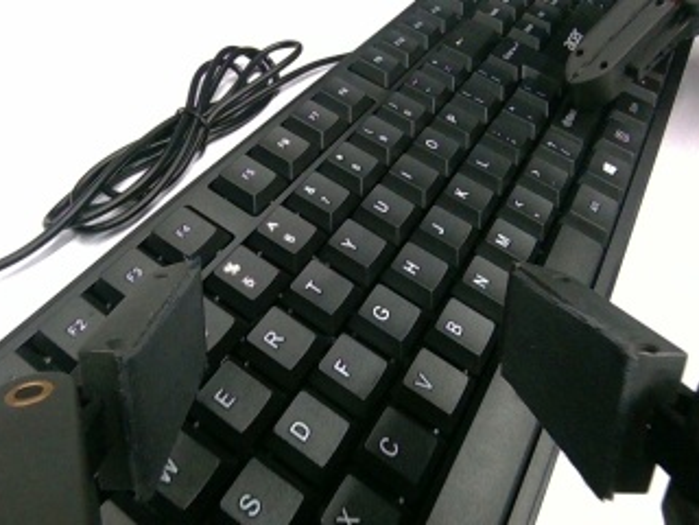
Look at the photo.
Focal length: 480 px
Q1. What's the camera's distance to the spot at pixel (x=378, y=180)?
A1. 6.5 in

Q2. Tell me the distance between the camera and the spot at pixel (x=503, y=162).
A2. 6.9 in

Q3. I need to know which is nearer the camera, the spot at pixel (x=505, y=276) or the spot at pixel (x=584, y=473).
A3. The spot at pixel (x=584, y=473)

